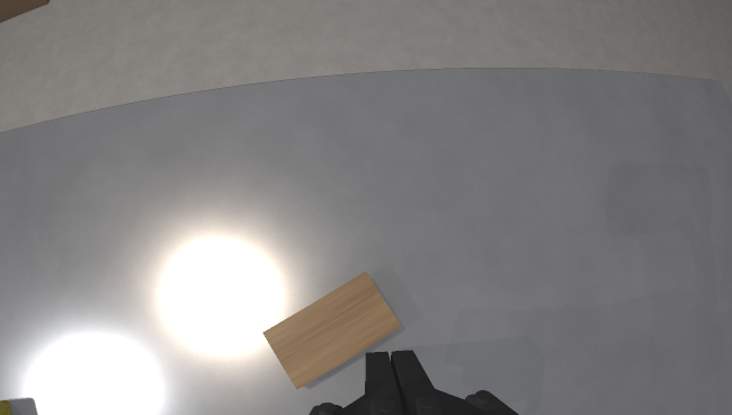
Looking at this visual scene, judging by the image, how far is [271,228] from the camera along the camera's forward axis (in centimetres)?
19.7

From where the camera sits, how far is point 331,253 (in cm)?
19.6

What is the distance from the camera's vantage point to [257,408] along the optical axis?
0.552 ft

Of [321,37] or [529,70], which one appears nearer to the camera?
[529,70]

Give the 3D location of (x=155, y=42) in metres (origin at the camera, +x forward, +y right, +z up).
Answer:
(1.200, -0.748, 0.598)

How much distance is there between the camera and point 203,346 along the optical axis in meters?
0.175

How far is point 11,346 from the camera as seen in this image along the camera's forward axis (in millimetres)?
158

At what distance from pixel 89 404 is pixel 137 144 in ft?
0.502

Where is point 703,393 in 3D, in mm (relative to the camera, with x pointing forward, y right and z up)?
(183, 235, -127)

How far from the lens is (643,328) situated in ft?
0.639

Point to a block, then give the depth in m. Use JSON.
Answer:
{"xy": [331, 330], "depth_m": 0.168}

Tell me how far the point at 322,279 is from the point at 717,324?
28.1 cm

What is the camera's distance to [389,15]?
130.0 centimetres

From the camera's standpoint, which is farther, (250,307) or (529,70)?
(529,70)

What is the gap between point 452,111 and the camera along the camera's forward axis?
0.749ft

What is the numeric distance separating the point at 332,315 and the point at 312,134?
100 mm

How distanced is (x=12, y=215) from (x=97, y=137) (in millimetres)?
81
